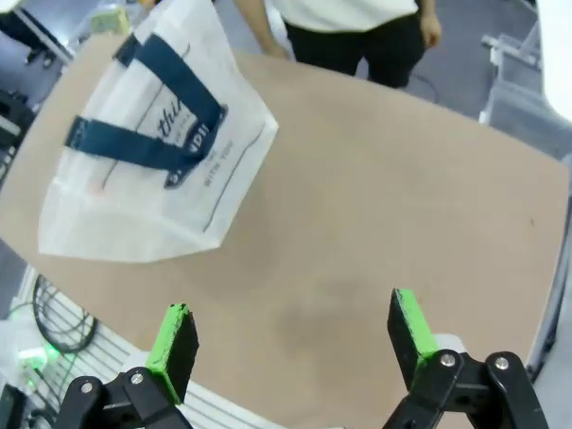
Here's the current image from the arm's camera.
- is the point at <338, 186> closer than 9 inches to the camera
Write 1 for yes and 0 for no.
- 0
- distance camera the point at <438, 218>
Answer in inches. Answer in a sentence.
- The point at <438, 218> lies at roughly 20.9 inches from the camera.
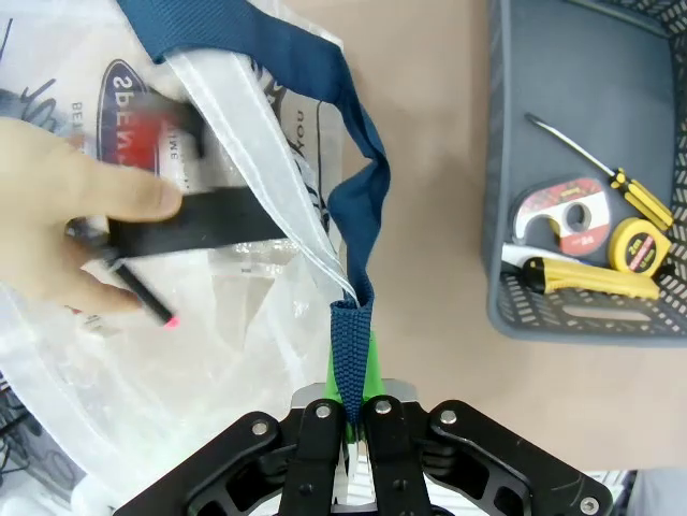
- is the point at <471, 390> closer than 8.4 inches to the camera
Write 1 for yes and 0 for no.
- 0
- distance camera the point at <485, 342>
Answer in inches. Answer in a sentence.
- The point at <485, 342> lies at roughly 14.4 inches from the camera.
